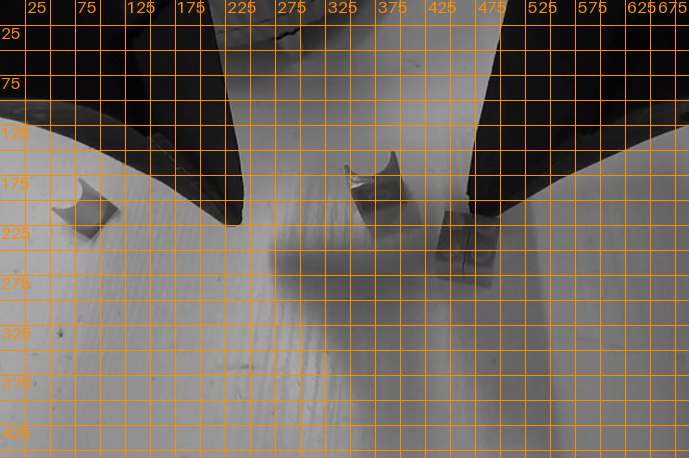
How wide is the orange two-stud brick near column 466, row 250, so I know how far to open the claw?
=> 1.6 centimetres
